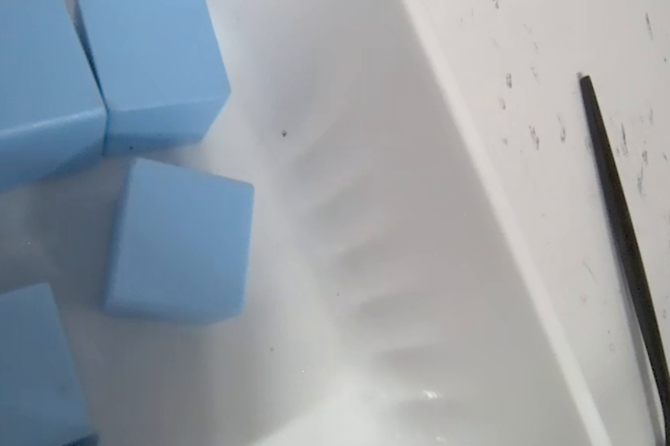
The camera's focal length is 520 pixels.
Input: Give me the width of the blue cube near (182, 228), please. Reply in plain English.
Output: The estimated width of the blue cube near (182, 228) is 3.0 cm.
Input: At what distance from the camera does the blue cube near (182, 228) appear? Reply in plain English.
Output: The blue cube near (182, 228) has a depth from the camera of 11.7 cm.
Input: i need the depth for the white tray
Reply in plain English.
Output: The white tray has a depth from the camera of 15.5 cm.
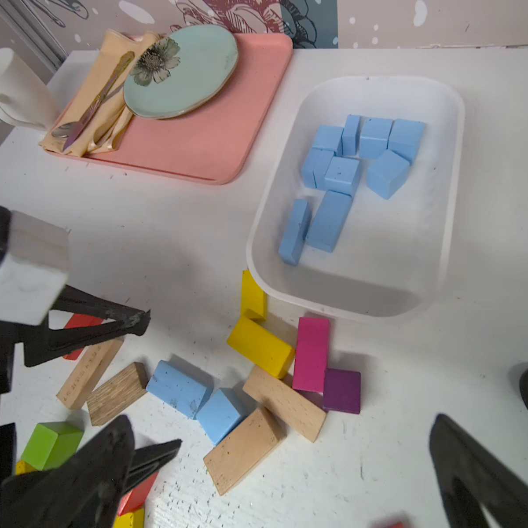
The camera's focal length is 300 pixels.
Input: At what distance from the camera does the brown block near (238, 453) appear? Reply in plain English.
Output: The brown block near (238, 453) has a depth from the camera of 23.7 cm.
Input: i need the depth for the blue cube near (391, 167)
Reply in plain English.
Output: The blue cube near (391, 167) has a depth from the camera of 30.5 cm.
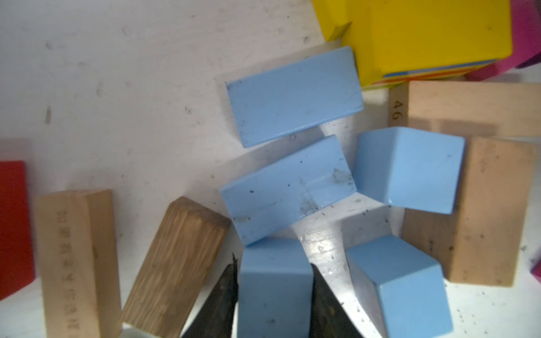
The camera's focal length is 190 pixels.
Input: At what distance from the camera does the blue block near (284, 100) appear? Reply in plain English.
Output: The blue block near (284, 100) has a depth from the camera of 8.7 cm.
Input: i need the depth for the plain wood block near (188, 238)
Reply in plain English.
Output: The plain wood block near (188, 238) has a depth from the camera of 8.9 cm.
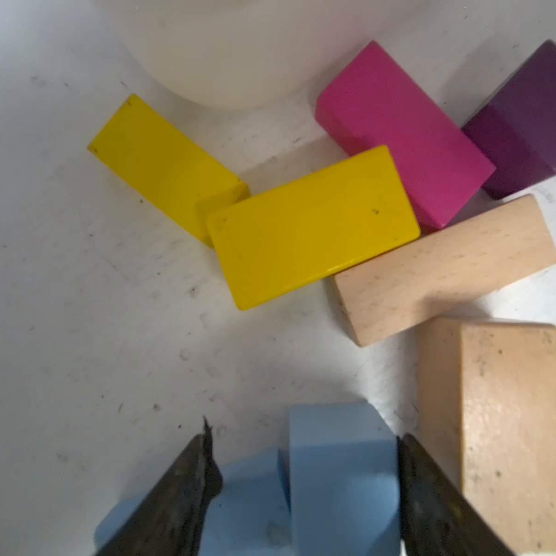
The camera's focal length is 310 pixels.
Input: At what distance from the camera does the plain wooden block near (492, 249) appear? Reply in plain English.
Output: The plain wooden block near (492, 249) has a depth from the camera of 10.5 cm.
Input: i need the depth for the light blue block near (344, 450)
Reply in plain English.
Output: The light blue block near (344, 450) has a depth from the camera of 8.3 cm.
